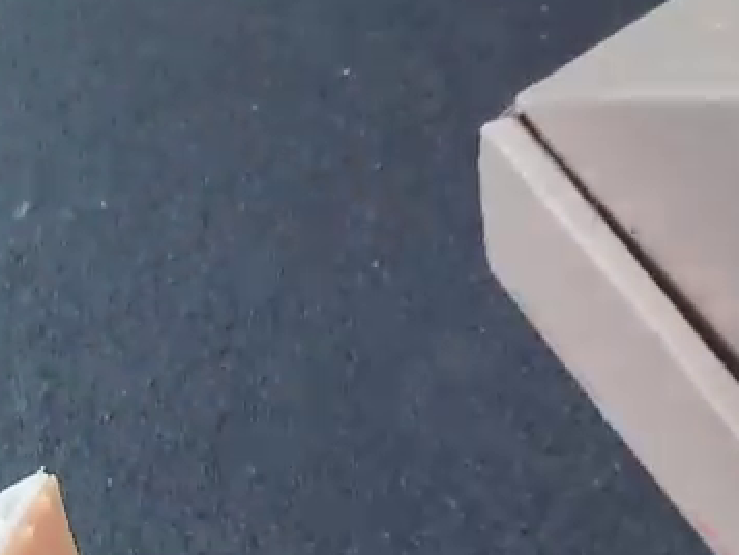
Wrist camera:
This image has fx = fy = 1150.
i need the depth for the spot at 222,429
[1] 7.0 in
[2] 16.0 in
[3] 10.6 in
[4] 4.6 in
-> [3]
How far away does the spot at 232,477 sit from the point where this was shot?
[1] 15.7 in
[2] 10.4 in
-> [2]
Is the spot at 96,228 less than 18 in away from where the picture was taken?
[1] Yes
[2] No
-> [1]
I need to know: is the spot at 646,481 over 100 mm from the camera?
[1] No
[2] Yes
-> [2]
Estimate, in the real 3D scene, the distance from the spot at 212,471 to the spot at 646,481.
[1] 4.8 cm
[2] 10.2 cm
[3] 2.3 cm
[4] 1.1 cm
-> [2]
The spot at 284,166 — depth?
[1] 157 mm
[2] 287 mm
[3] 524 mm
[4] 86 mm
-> [2]
